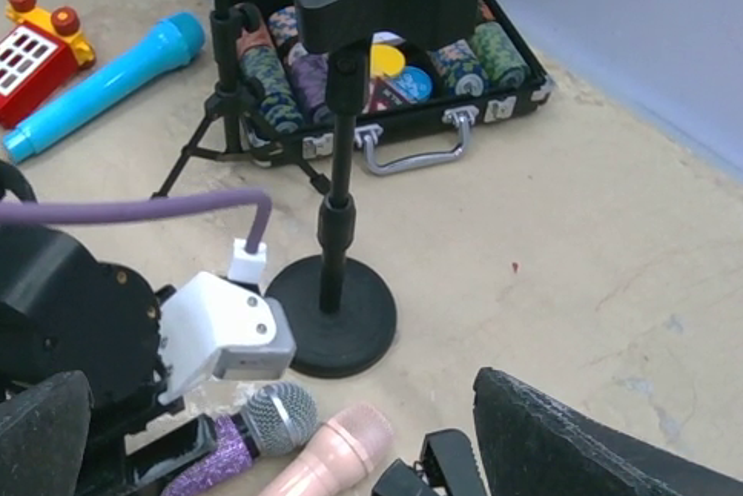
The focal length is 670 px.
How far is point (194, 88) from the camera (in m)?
0.689
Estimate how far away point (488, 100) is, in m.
0.626
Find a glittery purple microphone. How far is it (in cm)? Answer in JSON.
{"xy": [270, 426], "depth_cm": 45.9}
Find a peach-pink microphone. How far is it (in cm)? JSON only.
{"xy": [343, 452], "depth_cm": 45.1}
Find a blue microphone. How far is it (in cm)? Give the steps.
Location: (166, 49)
Endpoints: (4, 145), (201, 26)
Size in pixels = √((201 - 4)² + (145 - 26)²) = 230 px
Actual size ≈ 23.0 cm
Distance = focal length · actual size / size in pixels = 670 · 23.0 / 230 = 67.0 cm
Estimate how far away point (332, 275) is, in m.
0.488
